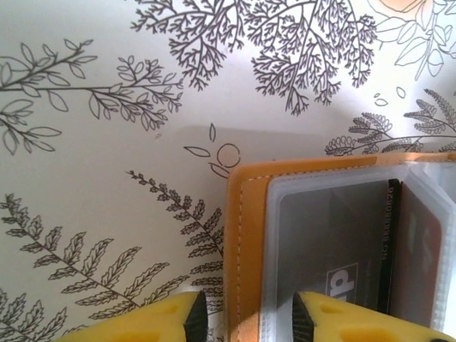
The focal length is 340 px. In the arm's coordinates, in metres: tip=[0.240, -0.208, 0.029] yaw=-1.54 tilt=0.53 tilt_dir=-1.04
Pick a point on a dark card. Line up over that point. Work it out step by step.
Dark card: pixel (335, 237)
Where the gripper would land: (248, 305)
Offset right in the picture ≈ 0.031 m
Offset up in the picture ≈ 0.014 m
Picture right, in the arm's axes = (cos(yaw), sin(yaw)) = (cos(-1.54), sin(-1.54)) = (0.031, -1.000)
Picture up, in the arm's axes = (-sin(yaw), cos(yaw)) = (1.000, 0.031)
Move = offset right × picture right + offset up × picture up = 0.031 × (0.031, -1.000) + 0.014 × (1.000, 0.031) = (0.015, -0.031) m
Goal = tip + move = (0.240, -0.208) + (0.015, -0.031) = (0.255, -0.239) m
Distance to move = √(0.015² + (-0.031)²) = 0.034 m
Lined up to begin with (within 0.02 m)? 0.034 ≥ 0.02, so no
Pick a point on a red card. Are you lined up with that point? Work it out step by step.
Red card: pixel (418, 245)
Where the gripper would land: (248, 305)
Offset right in the picture ≈ 0.063 m
Offset up in the picture ≈ 0.007 m
Picture right, in the arm's axes = (cos(yaw), sin(yaw)) = (cos(-1.54), sin(-1.54)) = (0.031, -1.000)
Picture up, in the arm's axes = (-sin(yaw), cos(yaw)) = (1.000, 0.031)
Move = offset right × picture right + offset up × picture up = 0.063 × (0.031, -1.000) + 0.007 × (1.000, 0.031) = (0.009, -0.063) m
Goal = tip + move = (0.240, -0.208) + (0.009, -0.063) = (0.249, -0.271) m
Distance to move = √(0.009² + (-0.063)²) = 0.064 m
Lined up (within 0.02 m)? 0.064 ≥ 0.02, so no
